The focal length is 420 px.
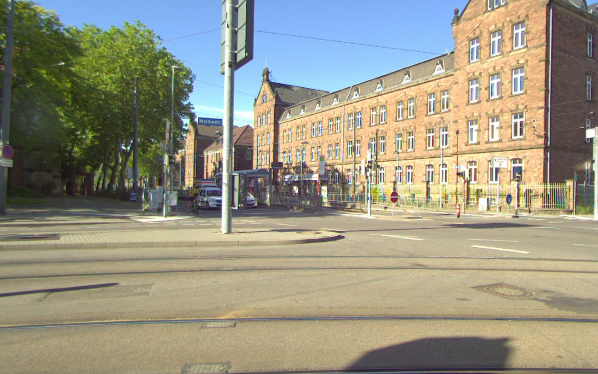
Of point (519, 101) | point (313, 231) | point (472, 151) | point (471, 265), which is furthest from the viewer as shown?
point (472, 151)

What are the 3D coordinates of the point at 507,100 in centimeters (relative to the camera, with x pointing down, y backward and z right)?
(-739, -3621, 1859)

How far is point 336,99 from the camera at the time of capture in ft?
200

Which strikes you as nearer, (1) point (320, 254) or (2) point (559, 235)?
(1) point (320, 254)

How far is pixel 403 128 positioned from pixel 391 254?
4265cm

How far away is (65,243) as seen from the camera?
9466 millimetres

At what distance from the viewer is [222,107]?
12.0m

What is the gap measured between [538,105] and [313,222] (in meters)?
27.9

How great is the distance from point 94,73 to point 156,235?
3243 centimetres

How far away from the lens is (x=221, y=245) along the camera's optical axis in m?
9.63

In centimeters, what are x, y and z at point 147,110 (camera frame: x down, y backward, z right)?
(-713, -4103, -1467)

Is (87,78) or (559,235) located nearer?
(559,235)

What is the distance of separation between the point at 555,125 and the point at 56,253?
37.9m

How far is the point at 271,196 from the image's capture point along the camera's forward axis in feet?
113

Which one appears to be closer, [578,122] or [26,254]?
[26,254]

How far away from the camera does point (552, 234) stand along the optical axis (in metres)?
12.8

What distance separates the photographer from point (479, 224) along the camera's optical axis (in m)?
16.3

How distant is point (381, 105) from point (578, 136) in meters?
23.4

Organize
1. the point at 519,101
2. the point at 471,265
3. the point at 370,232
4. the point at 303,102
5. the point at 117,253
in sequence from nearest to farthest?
the point at 471,265 → the point at 117,253 → the point at 370,232 → the point at 519,101 → the point at 303,102

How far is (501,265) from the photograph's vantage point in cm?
770

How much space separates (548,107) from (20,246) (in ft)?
123

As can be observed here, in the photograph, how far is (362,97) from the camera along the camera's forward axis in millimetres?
56236

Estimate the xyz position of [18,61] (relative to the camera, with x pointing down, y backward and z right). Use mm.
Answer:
(-6574, -23257, -15248)
